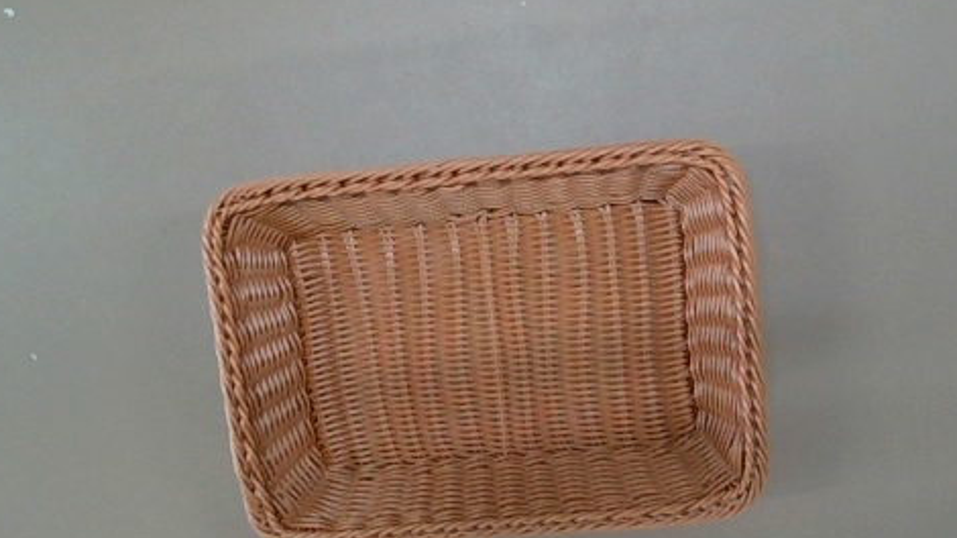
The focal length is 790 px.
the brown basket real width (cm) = 24.1
